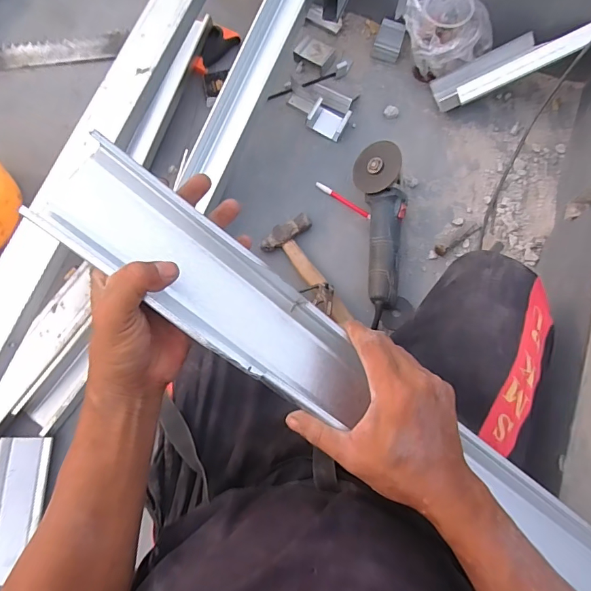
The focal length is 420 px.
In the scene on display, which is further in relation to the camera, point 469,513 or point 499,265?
point 499,265

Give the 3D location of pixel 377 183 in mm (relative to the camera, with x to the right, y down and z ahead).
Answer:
(152, -208, 770)

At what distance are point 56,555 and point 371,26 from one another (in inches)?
42.03

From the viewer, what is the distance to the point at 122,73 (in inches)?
28.19

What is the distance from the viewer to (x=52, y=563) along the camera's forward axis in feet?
0.937

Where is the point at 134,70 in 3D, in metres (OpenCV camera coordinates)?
(-0.277, -0.388, 0.717)

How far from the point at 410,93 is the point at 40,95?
2.757 ft

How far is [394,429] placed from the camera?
306 mm

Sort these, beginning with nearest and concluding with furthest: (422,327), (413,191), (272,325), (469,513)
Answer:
1. (469,513)
2. (272,325)
3. (422,327)
4. (413,191)

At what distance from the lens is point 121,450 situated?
0.311 meters

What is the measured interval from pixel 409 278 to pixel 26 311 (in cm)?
65.0

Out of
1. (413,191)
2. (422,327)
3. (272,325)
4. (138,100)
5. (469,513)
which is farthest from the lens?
(413,191)

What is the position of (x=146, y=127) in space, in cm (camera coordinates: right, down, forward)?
(-29.4, -33.1, 81.9)

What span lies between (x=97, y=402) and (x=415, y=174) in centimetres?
77.0

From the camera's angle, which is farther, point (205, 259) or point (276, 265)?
point (276, 265)

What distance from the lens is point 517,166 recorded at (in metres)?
0.845

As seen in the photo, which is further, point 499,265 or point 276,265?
point 276,265

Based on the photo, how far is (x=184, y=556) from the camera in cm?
33.0

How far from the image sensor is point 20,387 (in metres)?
0.729

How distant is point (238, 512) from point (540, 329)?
39.5 centimetres

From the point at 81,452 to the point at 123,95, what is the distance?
0.619 meters

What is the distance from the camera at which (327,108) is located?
0.874 meters

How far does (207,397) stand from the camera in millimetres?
511
